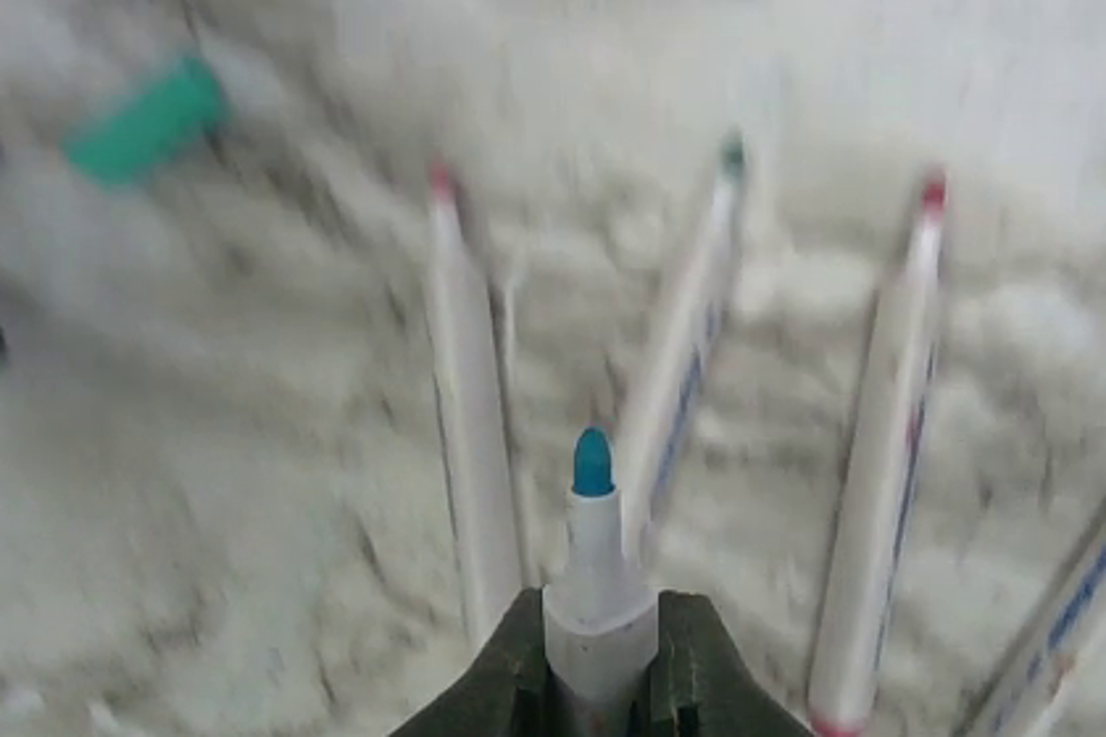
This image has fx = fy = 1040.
[request] If I'm facing the camera, should I look to my left or right of the small blue pen cap at [591, 472] to find the green cap at [175, 109]?
[reply] Right.
[request] Is the horizontal gap from the green cap at [175, 109] to the left edge bigger than half the image width?
[reply] No.
[request] Cropping slivers off the image's lower edge, which object is lost sooner, the green cap at [175, 109] or the small blue pen cap at [591, 472]?
[reply] The small blue pen cap.
[request] In a nearest-first ordering of the small blue pen cap at [591, 472] and the green cap at [175, 109] by distance from the camera, would placing the green cap at [175, 109] second be wrong or correct?
[reply] Correct.
[request] Which direction should the green cap at [175, 109] be pushed, toward the camera or away from the camera, so it ends up the same distance from the lens as the small blue pen cap at [591, 472]?
[reply] Toward the camera.
